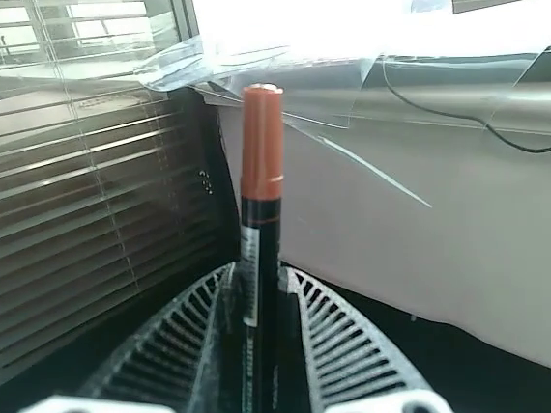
camera range gap the point at (x=44, y=124) over the point at (x=366, y=350) (centimetres) ... 51
farther object (the point at (x=51, y=99) | the marker at (x=261, y=173)) ... point at (x=51, y=99)
depth to the point at (x=188, y=121) (centimetres) ... 74
